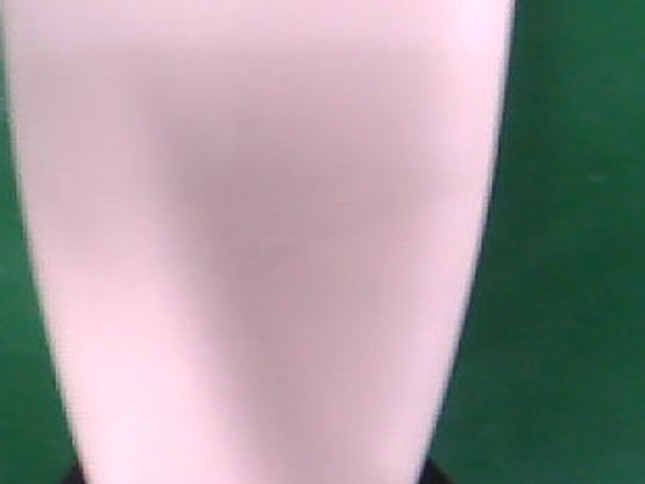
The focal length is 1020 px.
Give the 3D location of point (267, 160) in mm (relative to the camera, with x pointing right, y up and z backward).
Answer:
(-4, 6, -79)

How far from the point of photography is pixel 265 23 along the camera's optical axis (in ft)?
0.249

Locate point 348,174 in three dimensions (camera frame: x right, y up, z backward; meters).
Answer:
(0.002, 0.005, -0.081)

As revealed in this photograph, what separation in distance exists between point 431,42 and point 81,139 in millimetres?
29

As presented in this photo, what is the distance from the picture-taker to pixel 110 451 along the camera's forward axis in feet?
0.297

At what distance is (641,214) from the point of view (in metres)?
0.151

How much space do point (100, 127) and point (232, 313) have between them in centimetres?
1.9

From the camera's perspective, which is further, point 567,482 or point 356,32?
point 567,482

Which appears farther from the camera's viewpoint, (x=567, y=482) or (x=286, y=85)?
(x=567, y=482)

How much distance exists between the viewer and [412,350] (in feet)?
0.293

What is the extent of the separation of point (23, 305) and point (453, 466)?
7.1 centimetres

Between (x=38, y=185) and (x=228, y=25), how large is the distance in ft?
0.077

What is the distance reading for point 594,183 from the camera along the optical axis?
0.148m

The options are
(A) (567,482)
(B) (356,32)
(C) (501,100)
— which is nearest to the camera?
(B) (356,32)

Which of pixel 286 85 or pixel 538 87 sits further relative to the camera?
pixel 538 87

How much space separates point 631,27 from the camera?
0.460 ft

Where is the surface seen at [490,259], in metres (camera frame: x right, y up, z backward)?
(0.024, -0.002, -0.148)

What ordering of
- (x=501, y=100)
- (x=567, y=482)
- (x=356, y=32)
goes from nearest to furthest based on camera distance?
(x=356, y=32) < (x=501, y=100) < (x=567, y=482)

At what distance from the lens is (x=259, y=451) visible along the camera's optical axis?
86mm

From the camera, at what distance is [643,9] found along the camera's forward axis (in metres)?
0.140

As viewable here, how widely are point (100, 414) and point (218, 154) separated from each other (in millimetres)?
28

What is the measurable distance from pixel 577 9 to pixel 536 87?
0.011 meters

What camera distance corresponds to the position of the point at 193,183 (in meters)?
0.080
